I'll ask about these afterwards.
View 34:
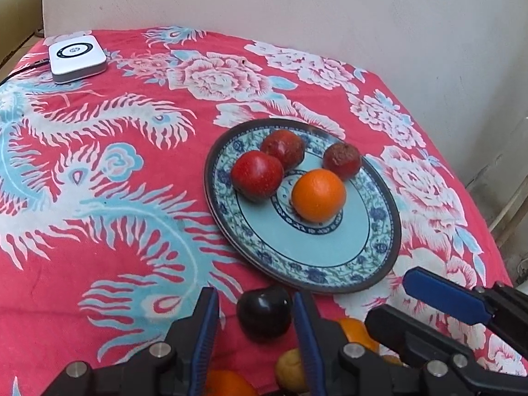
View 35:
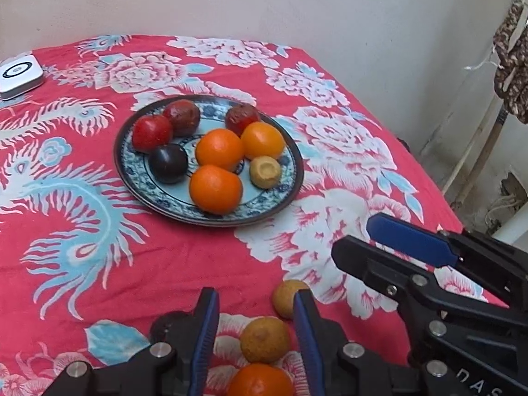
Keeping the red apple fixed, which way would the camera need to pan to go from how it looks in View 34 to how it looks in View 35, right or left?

right

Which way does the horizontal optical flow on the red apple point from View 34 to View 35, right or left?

left

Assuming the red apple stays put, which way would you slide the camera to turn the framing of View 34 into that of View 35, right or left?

right

